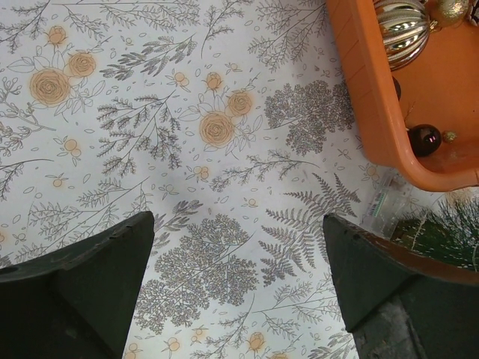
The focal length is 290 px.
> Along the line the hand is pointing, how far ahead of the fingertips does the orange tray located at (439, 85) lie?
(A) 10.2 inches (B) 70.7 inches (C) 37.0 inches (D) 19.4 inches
A
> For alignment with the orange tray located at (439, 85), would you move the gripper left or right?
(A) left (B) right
B
